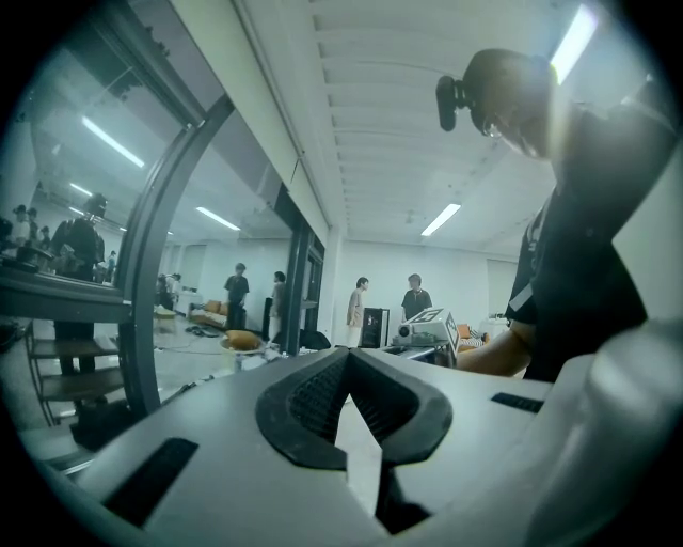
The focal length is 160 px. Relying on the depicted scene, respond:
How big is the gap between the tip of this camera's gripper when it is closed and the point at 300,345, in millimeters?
2337

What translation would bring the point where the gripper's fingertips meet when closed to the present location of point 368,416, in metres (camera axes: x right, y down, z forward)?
(0.007, 0.037, -0.031)

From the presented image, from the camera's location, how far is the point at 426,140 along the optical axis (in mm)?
1329

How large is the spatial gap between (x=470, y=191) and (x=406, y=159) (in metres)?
1.013

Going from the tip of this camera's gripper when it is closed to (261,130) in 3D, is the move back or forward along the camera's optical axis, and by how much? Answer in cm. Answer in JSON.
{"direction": "forward", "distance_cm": 65.6}

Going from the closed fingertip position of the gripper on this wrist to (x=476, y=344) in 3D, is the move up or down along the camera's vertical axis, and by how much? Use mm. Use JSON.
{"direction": "down", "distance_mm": 1499}

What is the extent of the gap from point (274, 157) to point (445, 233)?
12.139 ft

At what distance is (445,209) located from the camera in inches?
76.41

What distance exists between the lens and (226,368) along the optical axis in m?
1.191

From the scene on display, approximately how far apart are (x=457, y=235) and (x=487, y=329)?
2451 millimetres

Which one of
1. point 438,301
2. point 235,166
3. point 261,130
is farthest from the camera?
point 438,301

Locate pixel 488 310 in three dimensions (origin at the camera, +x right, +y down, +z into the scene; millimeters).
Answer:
(3919, 1069, 3439)

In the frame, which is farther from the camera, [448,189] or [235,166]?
[448,189]

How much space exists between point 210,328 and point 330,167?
14.305 feet

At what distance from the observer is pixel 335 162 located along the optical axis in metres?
1.815

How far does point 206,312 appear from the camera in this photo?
3.655 metres

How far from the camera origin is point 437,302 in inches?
141.18

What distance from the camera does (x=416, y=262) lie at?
3809 mm

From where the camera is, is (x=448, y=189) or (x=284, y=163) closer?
(x=284, y=163)

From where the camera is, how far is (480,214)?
7.655 feet

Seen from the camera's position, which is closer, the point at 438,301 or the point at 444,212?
the point at 444,212

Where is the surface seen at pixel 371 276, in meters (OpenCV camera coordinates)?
(0.667, 0.120, 3.795)

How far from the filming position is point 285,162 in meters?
1.150

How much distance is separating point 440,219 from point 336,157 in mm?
1765

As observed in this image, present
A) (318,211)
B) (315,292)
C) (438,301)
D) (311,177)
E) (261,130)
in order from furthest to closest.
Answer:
(438,301) → (315,292) → (318,211) → (311,177) → (261,130)

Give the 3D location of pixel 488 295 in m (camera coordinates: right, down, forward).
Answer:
(3.959, 0.668, 3.517)

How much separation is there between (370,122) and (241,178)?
1334mm
